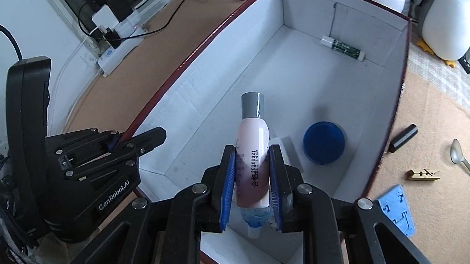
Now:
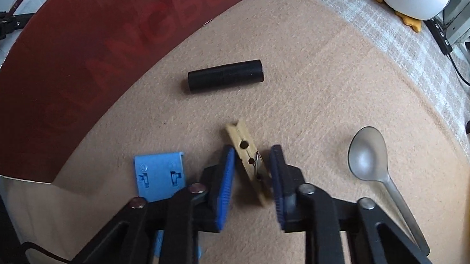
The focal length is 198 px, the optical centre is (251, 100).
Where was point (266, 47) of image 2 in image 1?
[406, 113]
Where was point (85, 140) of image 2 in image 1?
hidden
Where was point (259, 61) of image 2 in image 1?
[414, 125]
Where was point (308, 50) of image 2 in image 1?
[421, 108]
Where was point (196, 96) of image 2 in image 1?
[391, 153]
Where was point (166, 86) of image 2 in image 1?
hidden
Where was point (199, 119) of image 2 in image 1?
[397, 164]
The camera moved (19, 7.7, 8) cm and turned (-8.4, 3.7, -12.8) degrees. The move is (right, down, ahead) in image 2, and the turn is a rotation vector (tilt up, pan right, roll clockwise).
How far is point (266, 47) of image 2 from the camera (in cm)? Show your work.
Match in image 1: (406, 113)
Lens distortion: too large to triangulate
Depth by eye ~ 15.9 cm
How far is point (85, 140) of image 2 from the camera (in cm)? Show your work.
Match in image 1: hidden, so can't triangulate
Depth by eye ~ 12.7 cm
